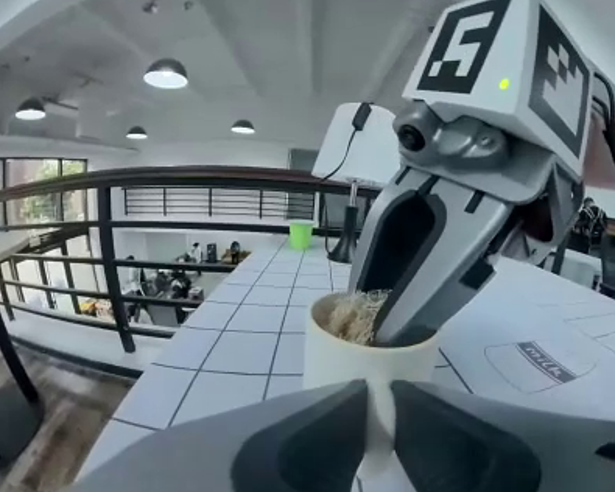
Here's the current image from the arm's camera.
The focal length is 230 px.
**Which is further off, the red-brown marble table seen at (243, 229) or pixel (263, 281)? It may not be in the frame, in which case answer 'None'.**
None

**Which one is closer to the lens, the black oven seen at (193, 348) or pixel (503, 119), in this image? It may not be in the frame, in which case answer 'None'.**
None

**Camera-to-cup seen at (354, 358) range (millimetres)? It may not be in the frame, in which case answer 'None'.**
106 mm

